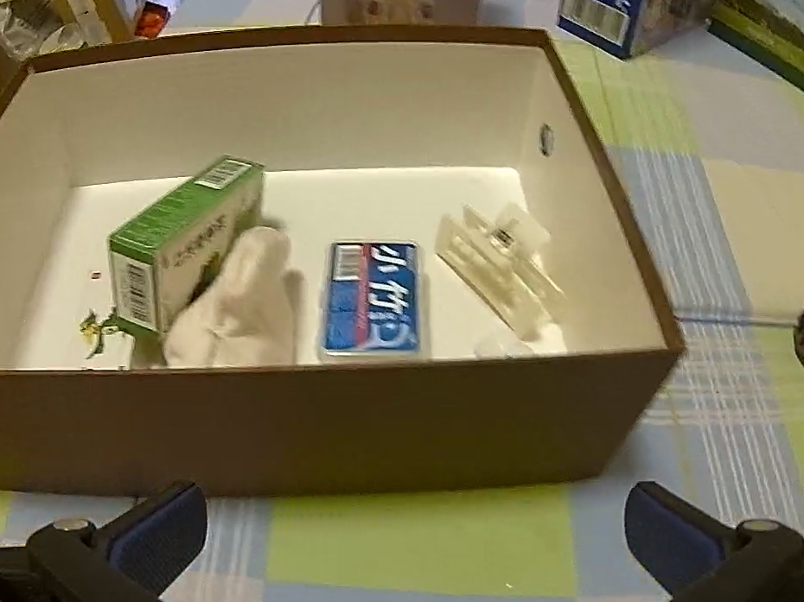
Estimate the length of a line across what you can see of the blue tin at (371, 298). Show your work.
Actual size ≈ 4.8 cm
Opposite edges: (325, 298), (417, 298)
Size in pixels = 417 − 325 = 92 px
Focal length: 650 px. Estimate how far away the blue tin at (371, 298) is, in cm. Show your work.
Depth = focal length × actual size / size in pixels = 650 × 4.8 / 92 = 33.9 cm
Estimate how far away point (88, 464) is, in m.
0.257
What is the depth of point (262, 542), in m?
0.282
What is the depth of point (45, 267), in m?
0.371
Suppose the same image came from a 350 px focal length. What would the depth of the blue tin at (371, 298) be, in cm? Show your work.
Depth = focal length × actual size / size in pixels = 350 × 4.8 / 92 = 18.3 cm
